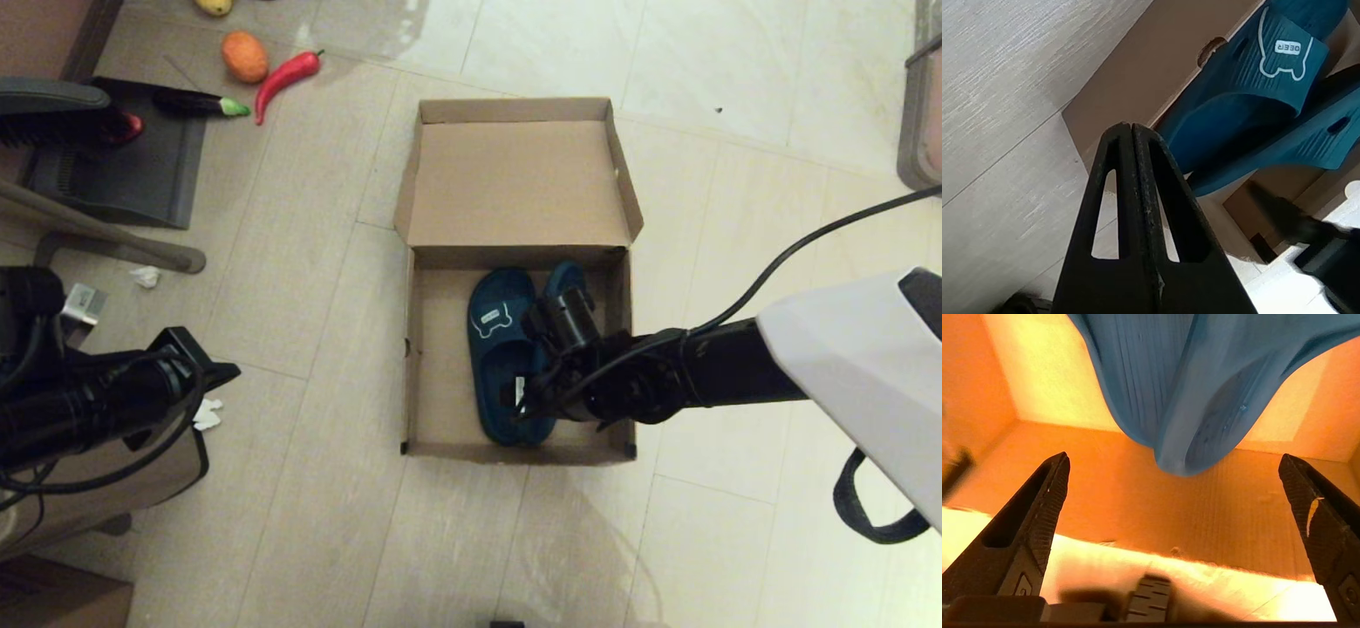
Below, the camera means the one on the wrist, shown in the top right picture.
Tell me the distance from the viewpoint to the surface at (1256, 221).
=> 0.542 m
How far does the camera sit from the slippers at (1258, 80)?
=> 0.408 m
Report the depth value at the shoebox at (1145, 73).
=> 0.364 m
Would you say the surface at (1190, 127) lies more than 1 m from where the camera is? (yes/no)
=> No
i need the depth for the surface at (1218, 97)
=> 0.435 m
Less than 0.6 m from the camera: is that where the surface at (1265, 52) is? (yes/no)
=> Yes
